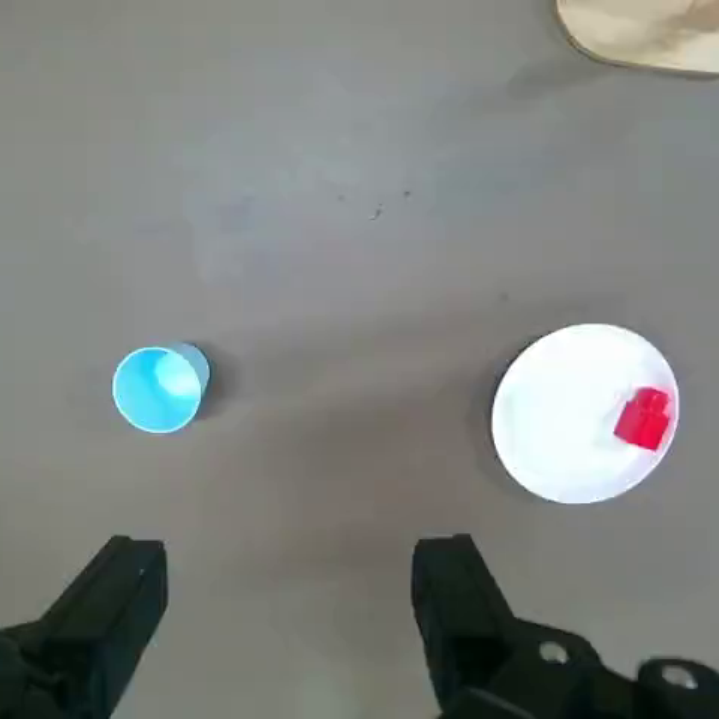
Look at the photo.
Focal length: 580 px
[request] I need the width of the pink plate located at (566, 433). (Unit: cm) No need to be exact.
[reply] I'd say 19 centimetres.
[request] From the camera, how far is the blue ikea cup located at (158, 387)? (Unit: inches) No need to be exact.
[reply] Roughly 22 inches.
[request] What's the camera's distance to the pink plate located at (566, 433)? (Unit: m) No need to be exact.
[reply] That's 0.58 metres.
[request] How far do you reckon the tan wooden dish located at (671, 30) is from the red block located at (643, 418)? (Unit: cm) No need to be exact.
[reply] It comes to 35 centimetres.
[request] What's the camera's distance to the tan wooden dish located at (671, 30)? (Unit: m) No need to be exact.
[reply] The tan wooden dish located at (671, 30) sits about 0.50 metres away.
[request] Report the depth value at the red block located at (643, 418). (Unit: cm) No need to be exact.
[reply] It's 56 centimetres away.
